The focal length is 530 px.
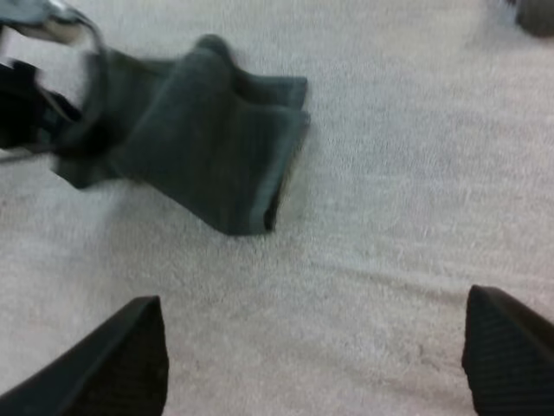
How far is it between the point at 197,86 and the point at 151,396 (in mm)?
397

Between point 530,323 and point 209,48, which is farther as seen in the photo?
point 209,48

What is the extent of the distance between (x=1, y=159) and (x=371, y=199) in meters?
0.430

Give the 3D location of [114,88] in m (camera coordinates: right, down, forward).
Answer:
(-0.181, -0.137, 0.570)

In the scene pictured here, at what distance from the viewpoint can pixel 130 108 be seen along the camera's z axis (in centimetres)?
55.3

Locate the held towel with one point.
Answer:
(209, 139)

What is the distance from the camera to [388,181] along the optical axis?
1.436ft

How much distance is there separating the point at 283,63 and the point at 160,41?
0.157 meters

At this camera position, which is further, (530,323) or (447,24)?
(447,24)

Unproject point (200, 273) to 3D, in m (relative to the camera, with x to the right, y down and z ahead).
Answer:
(-0.074, 0.051, 0.472)

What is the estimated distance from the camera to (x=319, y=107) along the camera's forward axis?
0.484 metres

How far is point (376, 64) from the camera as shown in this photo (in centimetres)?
47.7

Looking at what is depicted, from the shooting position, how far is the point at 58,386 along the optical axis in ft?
0.243

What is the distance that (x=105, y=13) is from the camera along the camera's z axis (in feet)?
2.060

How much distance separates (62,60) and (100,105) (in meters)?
0.118

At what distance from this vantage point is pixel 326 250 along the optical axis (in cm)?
43.7

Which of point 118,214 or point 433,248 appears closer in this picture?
point 433,248

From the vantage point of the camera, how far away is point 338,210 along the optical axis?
17.51 inches
